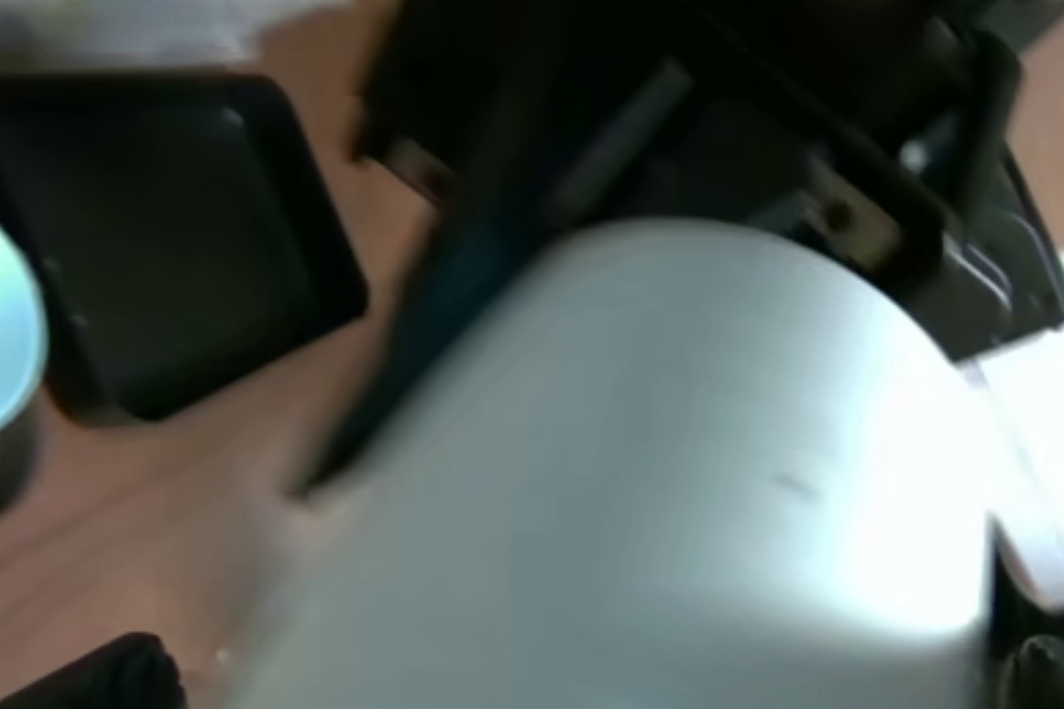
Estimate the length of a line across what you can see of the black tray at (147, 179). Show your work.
Actual span ≈ 19.6 cm
Opposite edges: (87, 80), (236, 380)
Span in pixels = sqrt((236 - 87)^2 + (380 - 80)^2) = 335 px
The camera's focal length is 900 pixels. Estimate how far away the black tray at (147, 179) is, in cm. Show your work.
Depth = focal length * actual span / span in pixels = 900 * 19.6 / 335 = 52.7 cm
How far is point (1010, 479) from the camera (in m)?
0.32
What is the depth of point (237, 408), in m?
0.58
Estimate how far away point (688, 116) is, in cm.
13.2
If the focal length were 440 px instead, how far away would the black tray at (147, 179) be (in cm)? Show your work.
Depth = focal length * actual span / span in pixels = 440 * 19.6 / 335 = 25.7 cm
